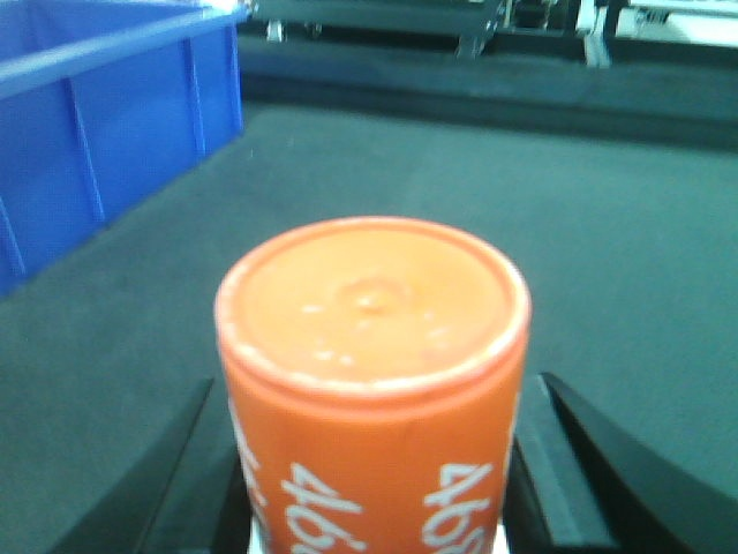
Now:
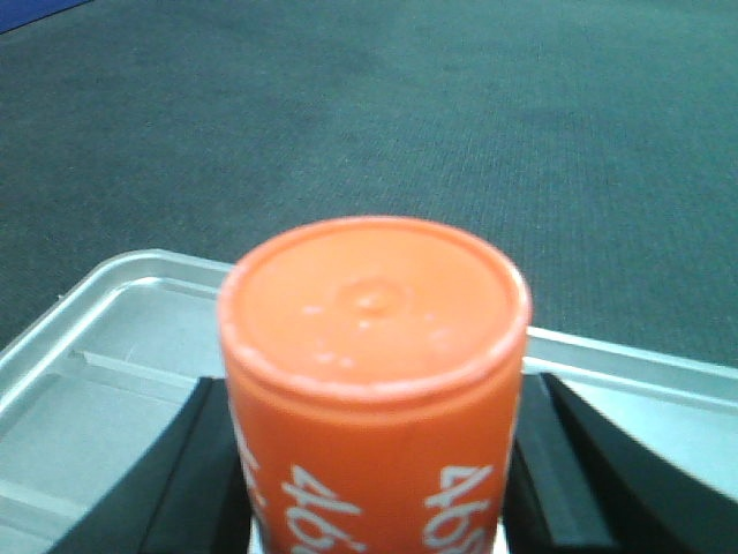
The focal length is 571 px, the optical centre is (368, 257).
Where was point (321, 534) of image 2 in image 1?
moved
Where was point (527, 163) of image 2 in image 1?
hidden
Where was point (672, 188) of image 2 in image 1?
[598, 367]
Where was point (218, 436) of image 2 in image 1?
on the gripper
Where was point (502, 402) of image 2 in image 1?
on the gripper
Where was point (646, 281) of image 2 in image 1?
hidden
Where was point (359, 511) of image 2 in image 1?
moved
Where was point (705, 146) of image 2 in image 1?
[629, 323]
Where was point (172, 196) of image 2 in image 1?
hidden
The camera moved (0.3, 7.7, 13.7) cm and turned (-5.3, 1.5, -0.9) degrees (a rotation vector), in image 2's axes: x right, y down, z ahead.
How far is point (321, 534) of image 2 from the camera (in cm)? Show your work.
Same point in image 1: it moved, so can't triangulate
Depth ~ 7.5 cm
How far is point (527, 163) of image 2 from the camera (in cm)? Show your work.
Same point in image 1: hidden, so can't triangulate
Depth ~ 29.9 cm
